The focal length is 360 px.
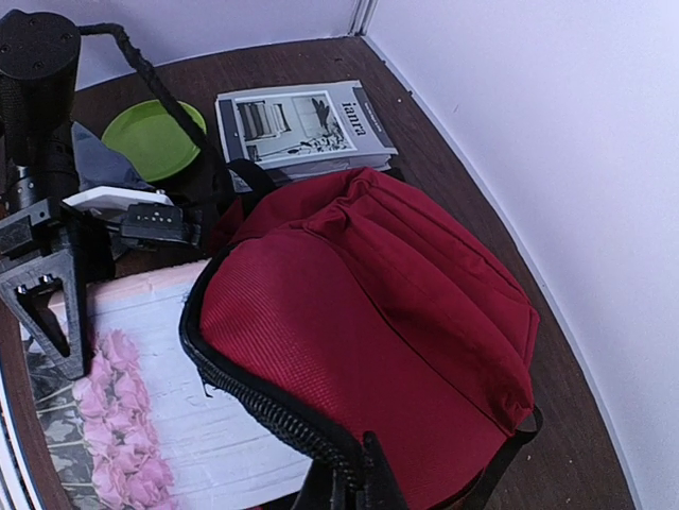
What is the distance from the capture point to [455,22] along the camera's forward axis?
0.48 meters

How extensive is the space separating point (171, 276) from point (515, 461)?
17.21 inches

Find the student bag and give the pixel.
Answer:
(381, 319)

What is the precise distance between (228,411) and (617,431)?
0.60 meters

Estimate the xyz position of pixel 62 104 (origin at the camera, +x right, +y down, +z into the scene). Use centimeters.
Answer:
(-17.5, -9.1, 16.1)

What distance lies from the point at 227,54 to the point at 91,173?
14.00 inches

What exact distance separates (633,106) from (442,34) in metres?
0.34

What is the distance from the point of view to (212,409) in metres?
0.19

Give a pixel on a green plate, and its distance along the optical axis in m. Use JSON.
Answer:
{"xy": [154, 138], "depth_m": 0.428}

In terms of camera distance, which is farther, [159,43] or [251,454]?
[159,43]

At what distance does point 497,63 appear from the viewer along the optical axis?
0.45 metres

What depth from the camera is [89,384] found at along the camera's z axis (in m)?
0.17

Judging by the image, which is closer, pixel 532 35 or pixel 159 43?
pixel 532 35

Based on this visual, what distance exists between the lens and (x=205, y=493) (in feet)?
0.57

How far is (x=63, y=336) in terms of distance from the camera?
6.54 inches

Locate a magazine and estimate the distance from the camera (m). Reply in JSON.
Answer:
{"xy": [302, 122], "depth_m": 0.466}

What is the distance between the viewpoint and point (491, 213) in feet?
1.72

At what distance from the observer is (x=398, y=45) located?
0.61m

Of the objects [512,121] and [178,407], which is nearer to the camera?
[178,407]

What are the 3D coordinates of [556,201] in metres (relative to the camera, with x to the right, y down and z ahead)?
(0.302, -0.073, 0.450)
